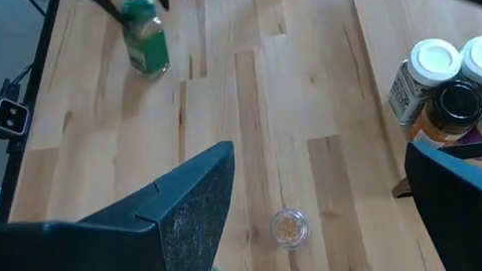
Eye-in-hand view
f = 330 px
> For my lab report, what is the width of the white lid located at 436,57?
~4.4cm.
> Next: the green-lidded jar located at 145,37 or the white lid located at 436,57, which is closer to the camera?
The white lid.
